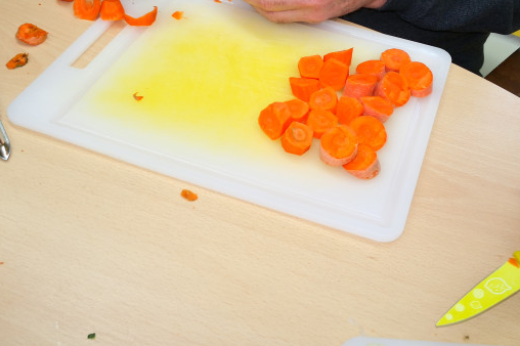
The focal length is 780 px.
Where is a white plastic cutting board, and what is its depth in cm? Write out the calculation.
Position in the image: (226, 105)
Opposite edges: (57, 59), (423, 155)
Apparent size = √((423 − 57)² + (155 − 59)²) = 378 px
Actual size ≈ 36.2 cm
Depth = focal length × actual size ÷ apparent size = 780 × 36.2 ÷ 378 = 74.7 cm
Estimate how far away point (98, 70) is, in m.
0.78
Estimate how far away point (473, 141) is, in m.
0.74
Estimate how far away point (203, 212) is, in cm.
65.9
